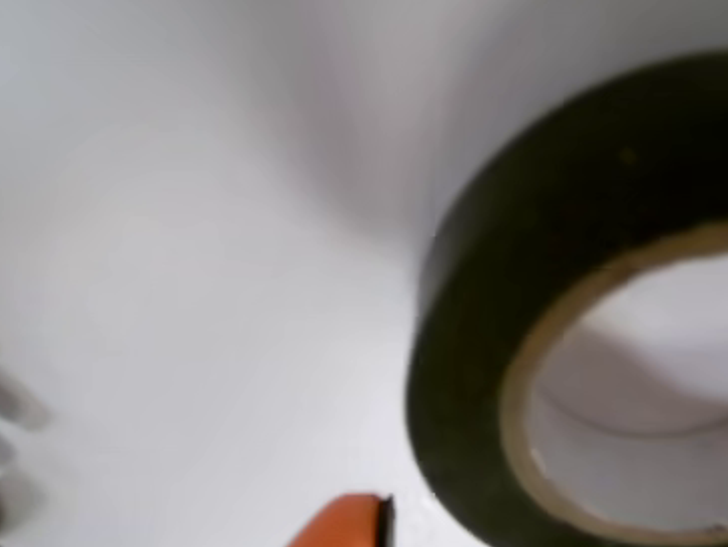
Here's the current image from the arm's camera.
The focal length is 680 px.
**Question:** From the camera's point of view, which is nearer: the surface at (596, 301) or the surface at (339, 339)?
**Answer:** The nearer one is the surface at (596, 301).

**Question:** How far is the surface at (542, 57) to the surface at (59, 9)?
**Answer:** Somewhere around 4.5 cm.

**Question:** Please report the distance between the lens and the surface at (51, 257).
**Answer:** That's 8.5 cm.

